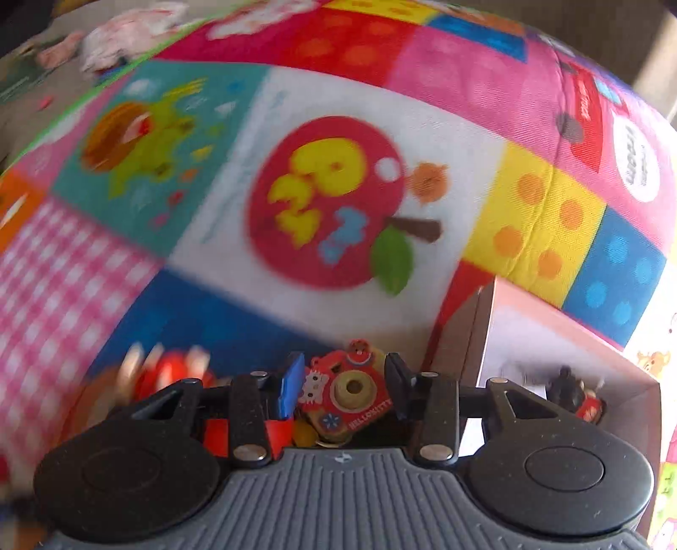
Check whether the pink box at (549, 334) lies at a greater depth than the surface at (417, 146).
No.

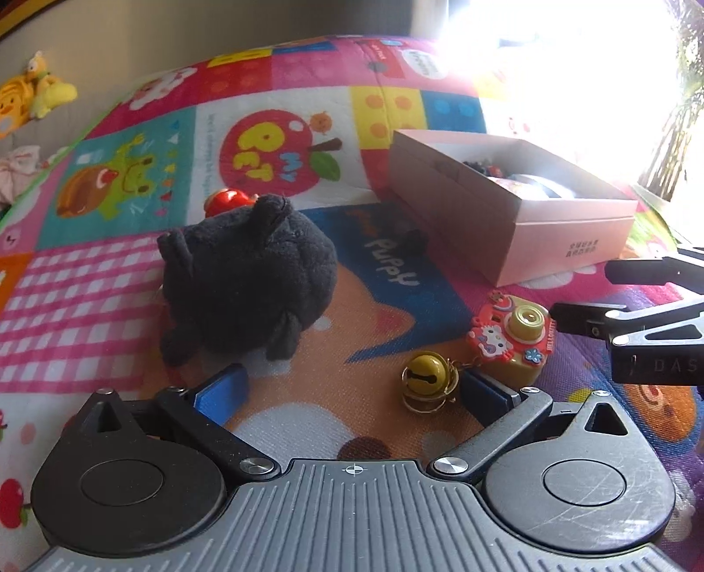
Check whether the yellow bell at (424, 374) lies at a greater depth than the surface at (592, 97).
No.

